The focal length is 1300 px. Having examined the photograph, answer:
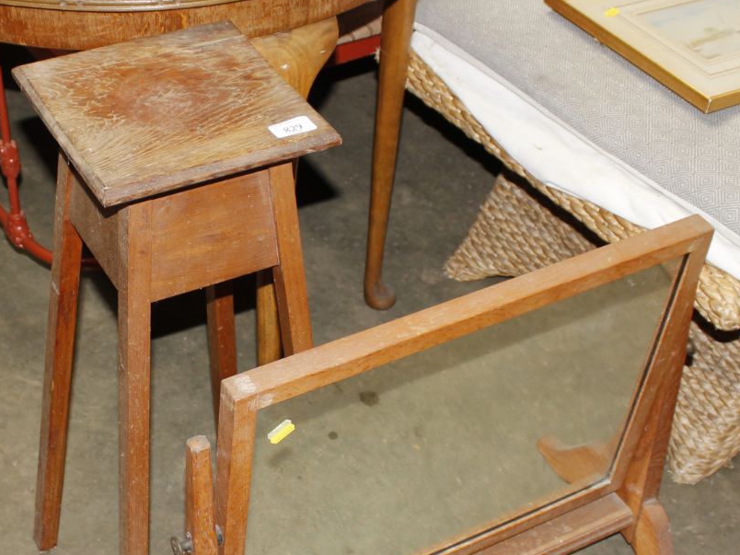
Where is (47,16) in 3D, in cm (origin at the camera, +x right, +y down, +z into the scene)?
(-32, -26, 126)

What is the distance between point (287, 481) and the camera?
128 centimetres

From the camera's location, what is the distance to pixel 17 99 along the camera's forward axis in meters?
2.47

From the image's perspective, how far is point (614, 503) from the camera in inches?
64.4

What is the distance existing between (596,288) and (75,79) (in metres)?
0.57

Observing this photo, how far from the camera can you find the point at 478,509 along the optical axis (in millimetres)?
1500

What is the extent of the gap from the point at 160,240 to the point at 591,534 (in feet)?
2.25

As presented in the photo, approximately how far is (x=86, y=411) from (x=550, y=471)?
0.70 meters

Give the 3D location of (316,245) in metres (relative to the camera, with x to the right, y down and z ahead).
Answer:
(-0.09, -0.05, 2.21)

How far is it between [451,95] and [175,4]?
26.4 inches

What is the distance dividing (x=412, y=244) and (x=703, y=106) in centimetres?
69

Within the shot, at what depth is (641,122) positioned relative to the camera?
166cm

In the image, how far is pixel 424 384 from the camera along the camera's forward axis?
1.32 meters

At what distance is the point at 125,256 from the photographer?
1.21 meters

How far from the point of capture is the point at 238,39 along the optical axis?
1286mm

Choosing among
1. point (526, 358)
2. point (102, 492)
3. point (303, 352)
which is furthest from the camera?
point (102, 492)

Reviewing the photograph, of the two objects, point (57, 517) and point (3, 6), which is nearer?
point (3, 6)

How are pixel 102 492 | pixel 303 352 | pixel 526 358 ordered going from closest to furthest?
pixel 303 352 < pixel 526 358 < pixel 102 492

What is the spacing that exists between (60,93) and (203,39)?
0.17 metres

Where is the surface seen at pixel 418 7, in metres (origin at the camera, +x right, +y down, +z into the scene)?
(0.07, -0.39, 1.93)

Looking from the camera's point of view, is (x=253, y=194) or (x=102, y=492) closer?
(x=253, y=194)

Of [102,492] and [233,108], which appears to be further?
[102,492]

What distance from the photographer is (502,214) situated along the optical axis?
205 centimetres
